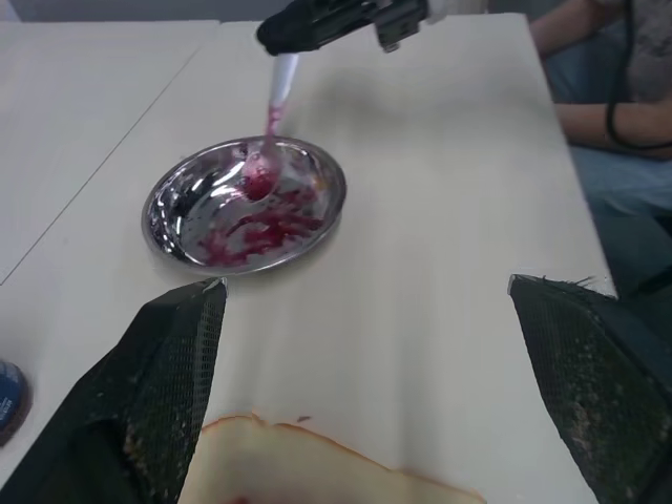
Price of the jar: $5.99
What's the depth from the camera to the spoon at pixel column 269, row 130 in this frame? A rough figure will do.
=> 0.32 meters.
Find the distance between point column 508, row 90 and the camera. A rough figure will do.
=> 0.40 meters.
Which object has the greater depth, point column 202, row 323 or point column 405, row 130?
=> Point column 405, row 130.
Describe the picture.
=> A gripper camera looks over a white table with a slice of bread in front and a metal bowl smeared with red, where another gripper holds a utensil, while a person sits at the right.
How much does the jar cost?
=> The jar costs $5.99.
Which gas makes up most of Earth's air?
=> Nitrogen.
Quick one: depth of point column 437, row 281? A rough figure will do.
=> 0.25 meters.
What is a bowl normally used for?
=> It is normally used for holding or mixing food.
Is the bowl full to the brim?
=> No, it's mostly empty.
